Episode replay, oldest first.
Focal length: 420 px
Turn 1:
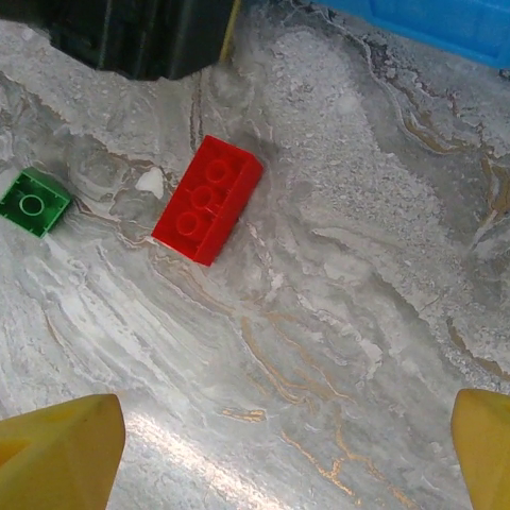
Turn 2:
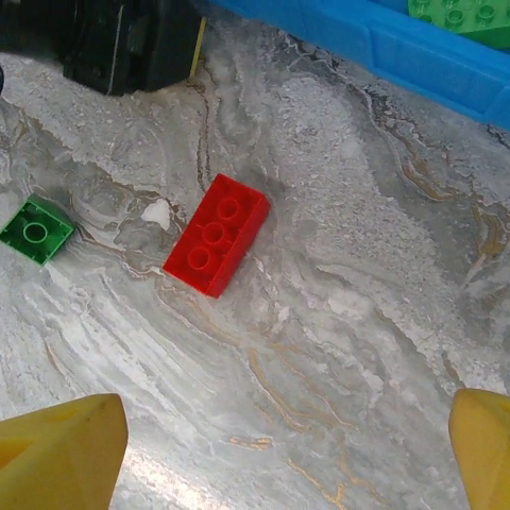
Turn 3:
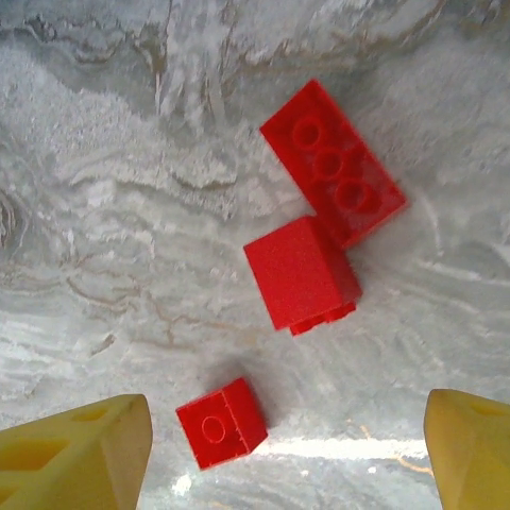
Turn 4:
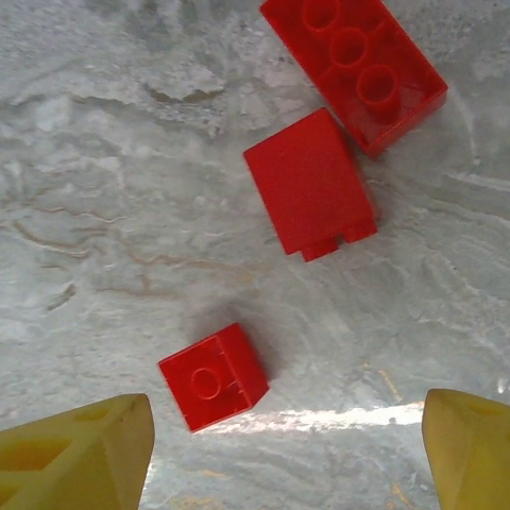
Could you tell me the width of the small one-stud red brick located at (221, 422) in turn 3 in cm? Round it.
The small one-stud red brick located at (221, 422) in turn 3: about 4 cm.
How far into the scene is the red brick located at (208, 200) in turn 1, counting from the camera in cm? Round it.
It's roughly 22 cm from the lens.
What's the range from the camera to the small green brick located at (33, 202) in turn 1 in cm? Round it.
It's roughly 26 cm from the lens.
